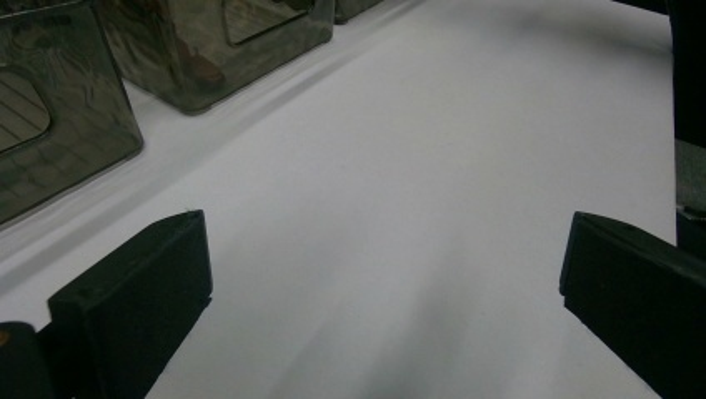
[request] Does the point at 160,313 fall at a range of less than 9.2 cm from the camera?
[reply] yes
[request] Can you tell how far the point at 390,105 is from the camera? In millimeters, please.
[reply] Depth: 251 mm.
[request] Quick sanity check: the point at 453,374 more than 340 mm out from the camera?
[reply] no
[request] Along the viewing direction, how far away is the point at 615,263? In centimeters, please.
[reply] 7.1 cm from the camera.
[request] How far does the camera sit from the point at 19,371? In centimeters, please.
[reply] It's 4.5 cm away.
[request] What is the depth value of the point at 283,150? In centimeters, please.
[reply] I'd say 20.8 cm.
